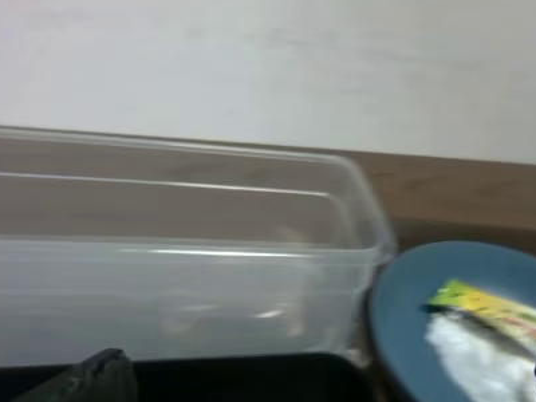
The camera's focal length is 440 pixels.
<question>Does the end effector need a leftward or rightward shift to align with the blue plate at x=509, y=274?
(a) left
(b) right</question>
<answer>b</answer>
<question>Left/right offset of the white tissue with respect to the end effector?
(a) 109 mm to the left
(b) 109 mm to the right</question>
<answer>b</answer>
<question>How far must you still advance to be level with the blue plate?
(a) 246 mm
(b) 365 mm
(c) 807 mm
(d) 543 mm</question>
<answer>a</answer>
<question>remaining fingertip advance to the white tissue?
(a) 148 mm
(b) 88 mm
(c) 250 mm</question>
<answer>a</answer>
